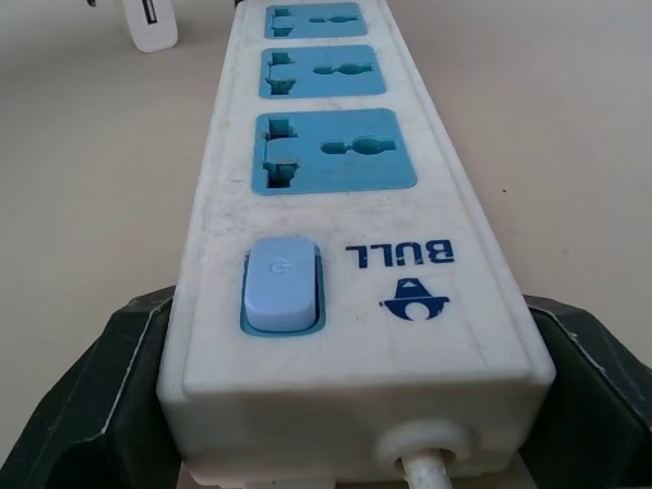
Input: From where this photo was taken, how far away is point 154,348, in inches? A rough figure will do. Don't use digits.
Output: three inches
Input: Roughly how far is point 430,426 from the power strip at 331,192 in the actual scene, in inches? A rough figure will do. Don't use digits.
Output: two inches
Input: Relative to the camera, is the power strip at 331,192 nearer than point 452,367?
Output: nope
Input: What's the depth of point 430,426 in this frame, in inches? A rough figure will do. Don't use digits.
Output: three inches
Input: What's the as-the-crow-flies distance from point 452,367 to point 224,134, in inches? A rough figure will do. Don't use digits.
Output: three inches
Input: Which is closest to the camera between point 466,370 and point 399,211?
Output: point 466,370
Input: I want to know how far point 200,431 is from point 399,211. (in inches) A rough figure will do. Don't use digits.
Output: two inches
Input: Estimate how far from the lens point 224,134 is. (in inches) A rough figure will do. Don't use digits.
Output: five inches
